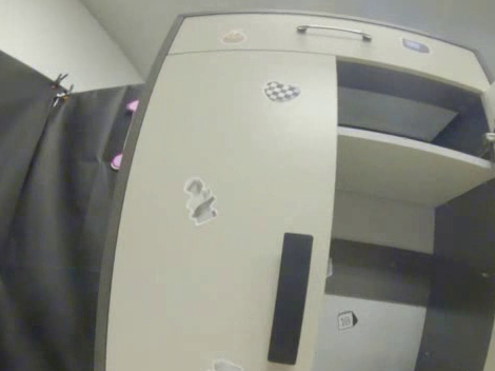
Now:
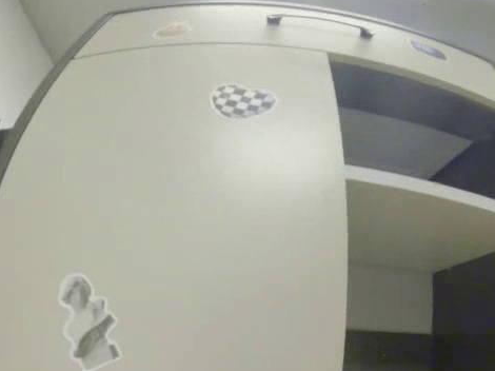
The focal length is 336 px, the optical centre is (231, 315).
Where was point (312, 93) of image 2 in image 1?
[324, 86]
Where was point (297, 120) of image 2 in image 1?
[313, 106]
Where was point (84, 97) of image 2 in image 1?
[187, 86]
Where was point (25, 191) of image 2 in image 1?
[160, 139]
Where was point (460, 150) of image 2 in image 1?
[451, 118]
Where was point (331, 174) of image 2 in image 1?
[329, 134]
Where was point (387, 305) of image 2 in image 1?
[403, 229]
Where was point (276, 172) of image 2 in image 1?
[299, 133]
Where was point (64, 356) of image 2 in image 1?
[187, 220]
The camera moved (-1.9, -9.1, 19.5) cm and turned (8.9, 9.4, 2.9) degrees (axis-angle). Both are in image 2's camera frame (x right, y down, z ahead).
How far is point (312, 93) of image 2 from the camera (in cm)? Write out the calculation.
Same point in image 1: (324, 86)
Lens distortion: too large to triangulate
Estimated depth ≈ 20.7 cm
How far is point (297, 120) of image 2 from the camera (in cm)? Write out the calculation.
Same point in image 1: (313, 106)
Lens distortion: too large to triangulate
Estimated depth ≈ 20.3 cm
